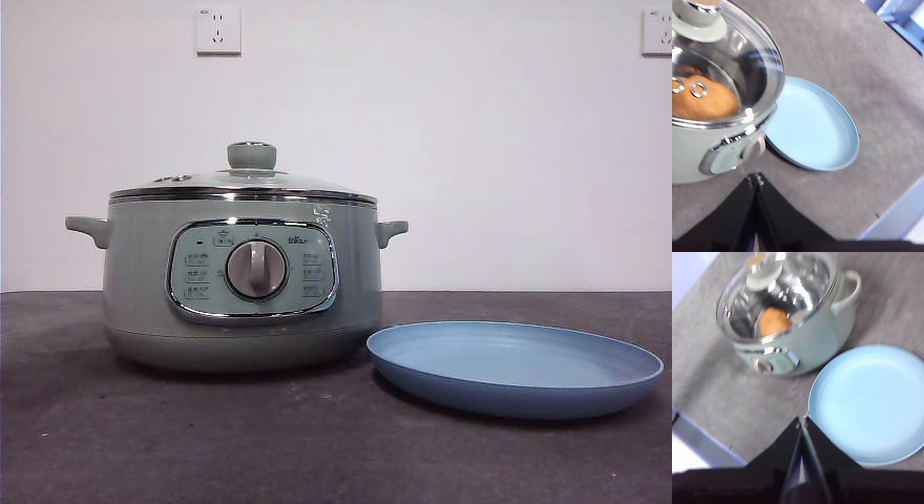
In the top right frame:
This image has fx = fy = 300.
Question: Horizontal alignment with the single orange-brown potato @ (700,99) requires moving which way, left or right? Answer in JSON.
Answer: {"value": "left"}

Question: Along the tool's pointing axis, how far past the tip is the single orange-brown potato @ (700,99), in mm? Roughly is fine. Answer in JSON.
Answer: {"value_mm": 215}

